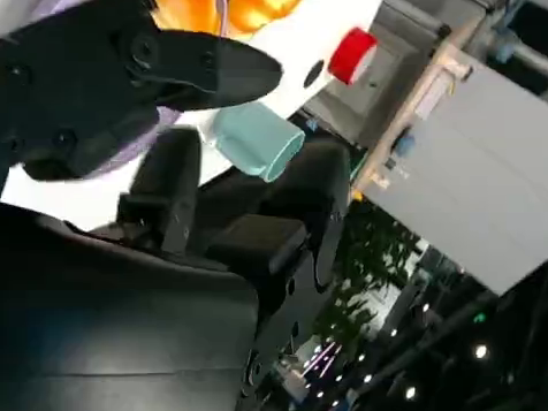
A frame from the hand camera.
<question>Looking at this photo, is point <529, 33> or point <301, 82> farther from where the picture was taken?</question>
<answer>Point <529, 33> is the farther one.</answer>
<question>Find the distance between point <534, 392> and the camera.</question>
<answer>Its depth is about 3.36 m.</answer>
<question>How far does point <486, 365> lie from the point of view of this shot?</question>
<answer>Looks like 3.83 m.</answer>
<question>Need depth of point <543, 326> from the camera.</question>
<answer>Close to 3.52 m.</answer>
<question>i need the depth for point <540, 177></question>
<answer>2.03 m or so.</answer>
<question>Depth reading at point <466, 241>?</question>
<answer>The depth is 2.38 m.</answer>
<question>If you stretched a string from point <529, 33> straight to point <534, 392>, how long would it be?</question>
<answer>They're about 2.55 m apart.</answer>
